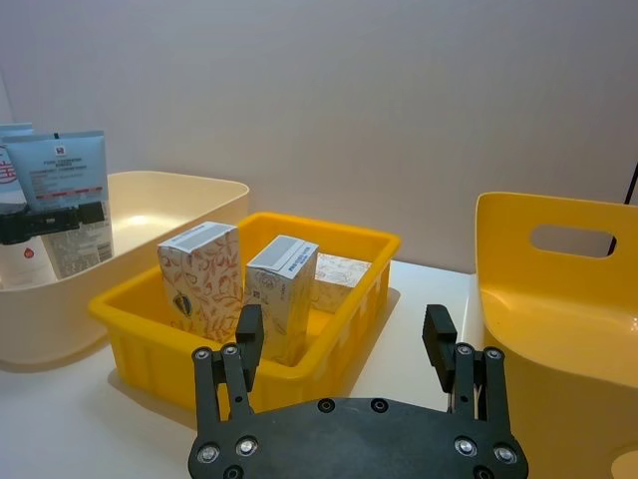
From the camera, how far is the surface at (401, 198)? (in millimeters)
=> It's 497mm away.
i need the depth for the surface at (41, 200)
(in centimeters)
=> It's about 34.2cm away.
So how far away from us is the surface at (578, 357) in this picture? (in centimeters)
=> Looks like 35.7cm.
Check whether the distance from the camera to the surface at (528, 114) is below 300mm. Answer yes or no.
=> no
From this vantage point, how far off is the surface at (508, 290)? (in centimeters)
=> That's 44.2cm.
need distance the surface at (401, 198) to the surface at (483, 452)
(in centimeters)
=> They're about 41.3cm apart.
